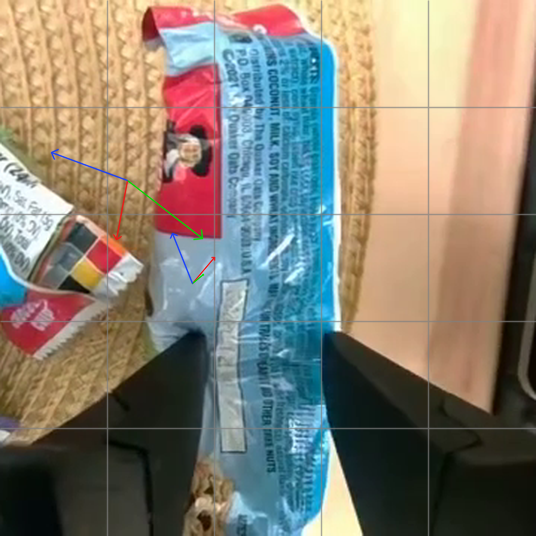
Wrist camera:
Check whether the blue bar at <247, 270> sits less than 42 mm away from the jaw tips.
Yes.

